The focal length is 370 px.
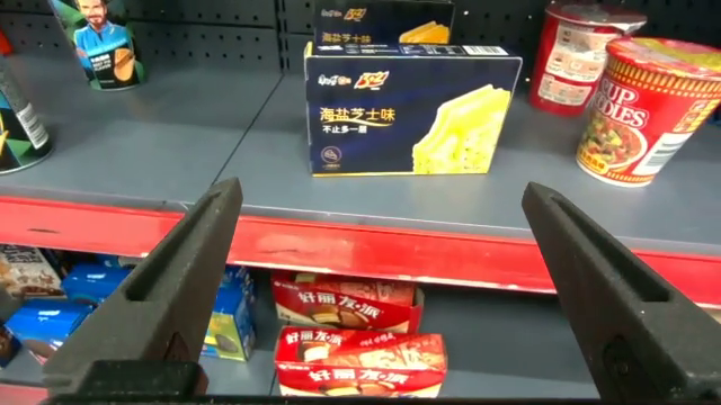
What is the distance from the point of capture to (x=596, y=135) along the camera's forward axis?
0.338 meters

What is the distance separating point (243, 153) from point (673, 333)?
13.33 inches

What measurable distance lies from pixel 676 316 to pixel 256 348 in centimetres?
64.3

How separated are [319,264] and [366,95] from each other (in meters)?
0.136

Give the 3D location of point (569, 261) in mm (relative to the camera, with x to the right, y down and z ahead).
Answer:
(56, 17, 98)

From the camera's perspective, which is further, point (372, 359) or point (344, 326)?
point (344, 326)

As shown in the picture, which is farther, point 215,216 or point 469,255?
point 469,255

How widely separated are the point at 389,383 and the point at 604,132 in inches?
15.84

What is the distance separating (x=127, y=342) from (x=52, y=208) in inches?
12.11

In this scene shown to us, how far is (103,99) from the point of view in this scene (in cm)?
43.1

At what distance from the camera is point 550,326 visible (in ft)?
2.177

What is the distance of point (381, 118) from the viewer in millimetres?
294

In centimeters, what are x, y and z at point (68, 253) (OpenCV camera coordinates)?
(-52.1, 9.8, 65.8)

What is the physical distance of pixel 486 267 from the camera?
0.287 meters

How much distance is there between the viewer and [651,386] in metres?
0.069

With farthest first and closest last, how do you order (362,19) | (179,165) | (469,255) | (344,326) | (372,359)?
(344,326) > (372,359) > (362,19) > (179,165) > (469,255)

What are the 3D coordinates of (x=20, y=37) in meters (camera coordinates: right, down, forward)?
(-0.480, -0.229, 0.525)

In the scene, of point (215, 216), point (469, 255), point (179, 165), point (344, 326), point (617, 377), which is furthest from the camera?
point (344, 326)

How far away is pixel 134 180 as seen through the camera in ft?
1.038

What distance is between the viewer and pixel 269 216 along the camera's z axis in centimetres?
29.4

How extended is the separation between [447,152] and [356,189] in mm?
86

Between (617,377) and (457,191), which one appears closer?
(617,377)

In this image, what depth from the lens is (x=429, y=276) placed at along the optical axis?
0.287 m
